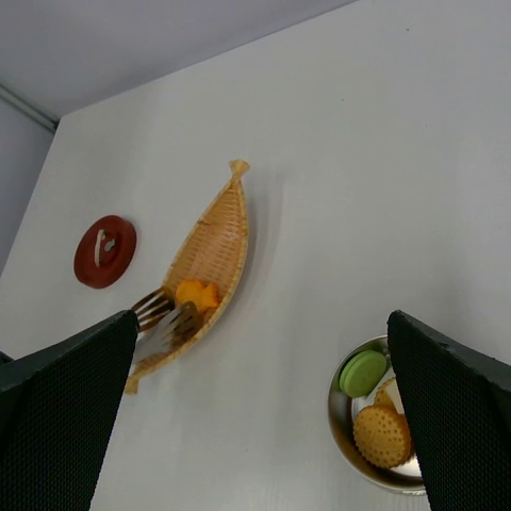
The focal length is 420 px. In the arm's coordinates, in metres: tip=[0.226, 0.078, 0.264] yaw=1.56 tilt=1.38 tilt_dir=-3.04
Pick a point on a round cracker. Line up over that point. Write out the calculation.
Round cracker: pixel (381, 430)
Spot straight below the gripper: (413, 404)
Gap right in the image: about -0.021 m
Gap up in the image: about -0.022 m
Image right, in the arm's axes = (cos(yaw), sin(yaw)) = (cos(1.56), sin(1.56)) = (0.011, 1.000)
Image up, in the arm's axes = (-sin(yaw), cos(yaw)) = (-1.000, 0.011)
Move = gap right * image right + gap up * image up = -0.021 * (0.011, 1.000) + (-0.022) * (-1.000, 0.011) = (0.022, -0.021) m
Target = tip + move = (0.226, 0.078) + (0.022, -0.021) = (0.248, 0.057) m
Length of the move = sqrt(0.022^2 + (-0.021)^2) = 0.030 m
Lined up before the move (within 0.02 m)? 0.030 >= 0.02, so no
